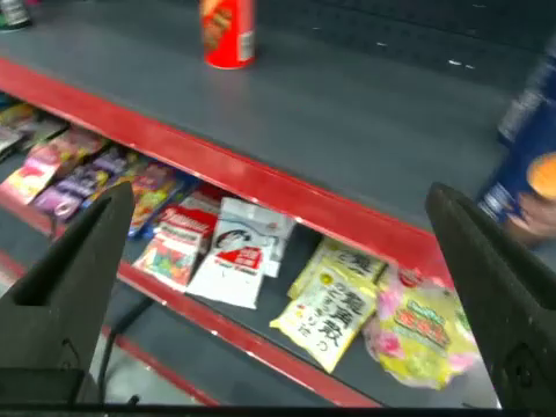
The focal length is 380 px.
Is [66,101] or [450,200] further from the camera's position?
[66,101]

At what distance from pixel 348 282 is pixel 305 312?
0.107m

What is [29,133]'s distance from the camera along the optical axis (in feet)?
3.322

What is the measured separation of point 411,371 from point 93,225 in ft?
2.141

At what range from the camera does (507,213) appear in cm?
29.3

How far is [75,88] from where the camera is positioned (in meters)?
0.452

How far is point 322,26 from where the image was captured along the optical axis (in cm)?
57.2

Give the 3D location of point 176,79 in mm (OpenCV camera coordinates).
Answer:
(-129, -165, 480)

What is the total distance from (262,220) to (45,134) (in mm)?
688

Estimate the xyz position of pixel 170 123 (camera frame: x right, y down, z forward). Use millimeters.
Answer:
(-117, -92, 409)

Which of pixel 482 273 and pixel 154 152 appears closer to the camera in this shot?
pixel 482 273

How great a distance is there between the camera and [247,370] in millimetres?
1041

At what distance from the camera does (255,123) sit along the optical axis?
0.420 meters

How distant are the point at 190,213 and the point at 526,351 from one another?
77.1cm

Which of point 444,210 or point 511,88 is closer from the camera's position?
point 444,210

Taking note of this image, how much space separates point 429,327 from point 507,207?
0.347 meters

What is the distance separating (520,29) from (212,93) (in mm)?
374

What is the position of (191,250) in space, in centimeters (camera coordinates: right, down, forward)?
(-17.4, 8.6, 75.9)

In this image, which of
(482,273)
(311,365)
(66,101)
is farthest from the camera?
(311,365)

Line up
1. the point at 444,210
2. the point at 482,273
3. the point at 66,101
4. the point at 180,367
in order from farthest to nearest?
the point at 180,367 > the point at 66,101 > the point at 444,210 > the point at 482,273

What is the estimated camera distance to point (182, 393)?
1061mm

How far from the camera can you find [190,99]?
0.447m

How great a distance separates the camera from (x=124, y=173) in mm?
887
